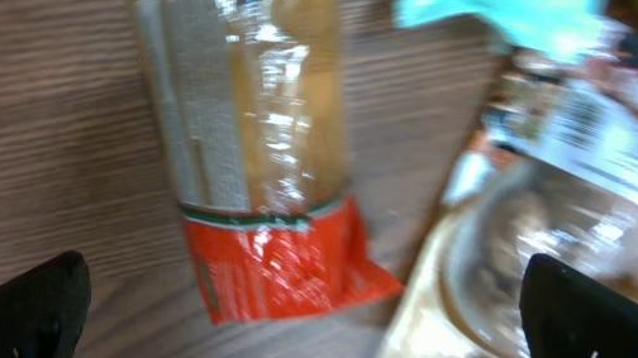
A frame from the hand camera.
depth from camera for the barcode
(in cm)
17.4 centimetres

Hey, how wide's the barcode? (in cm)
1.5 centimetres

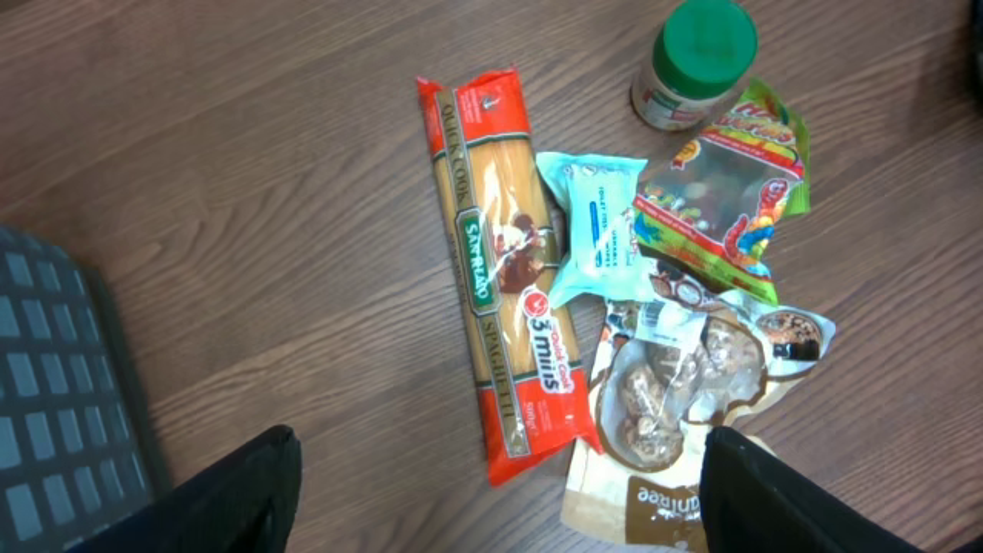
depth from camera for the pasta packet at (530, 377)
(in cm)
35.6 centimetres

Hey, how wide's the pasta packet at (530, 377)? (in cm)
7.6 centimetres

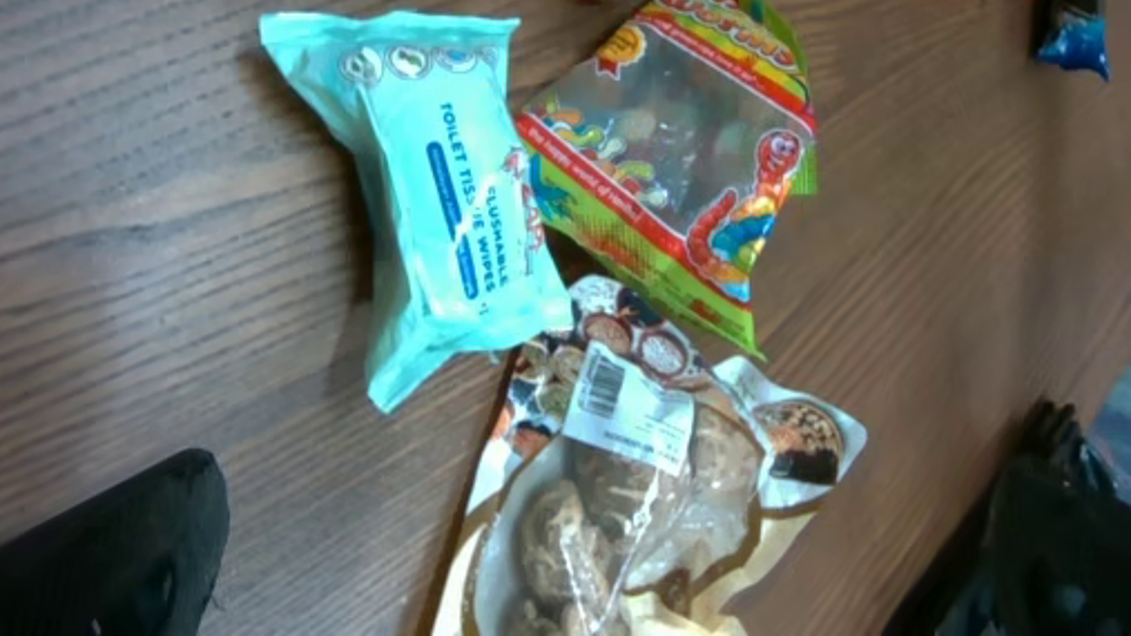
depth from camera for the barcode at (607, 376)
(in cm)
28.2 centimetres

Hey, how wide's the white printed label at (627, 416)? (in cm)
3.1 centimetres

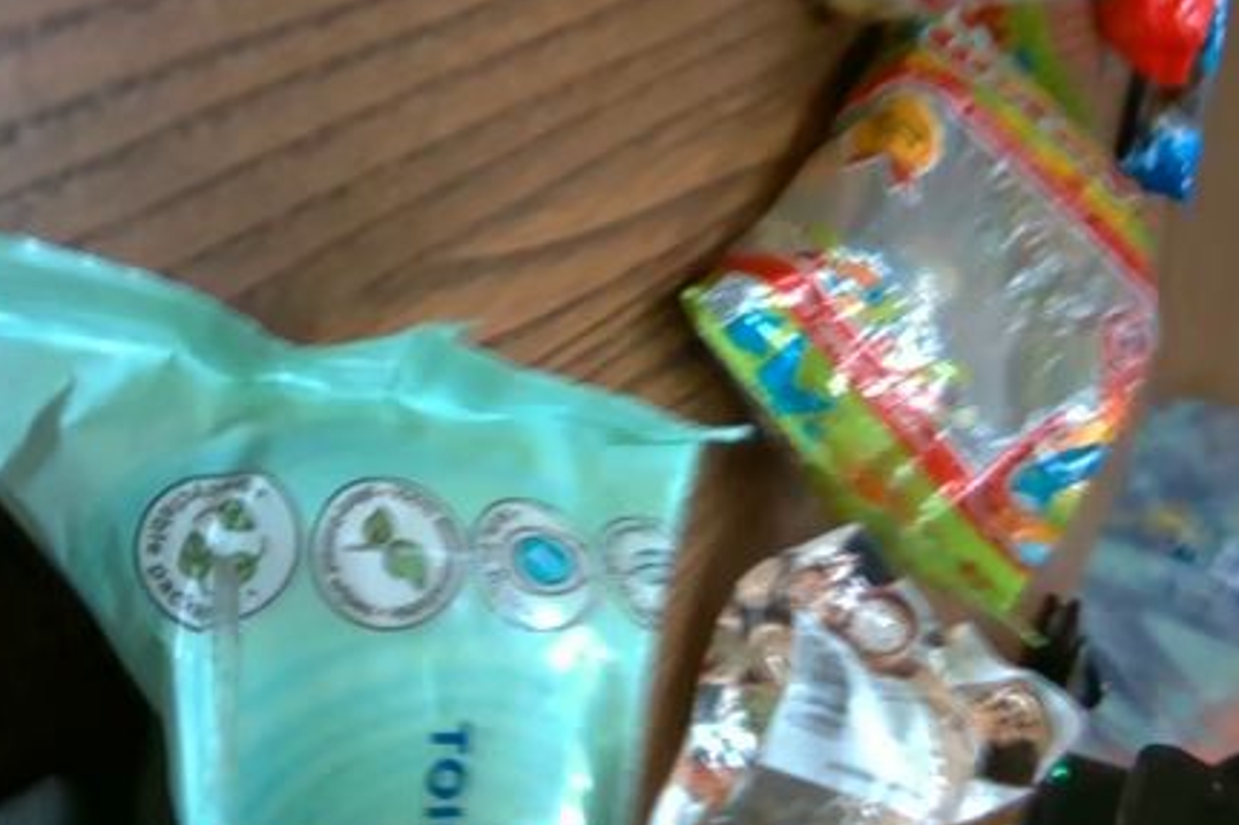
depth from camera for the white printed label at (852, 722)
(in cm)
22.7 centimetres

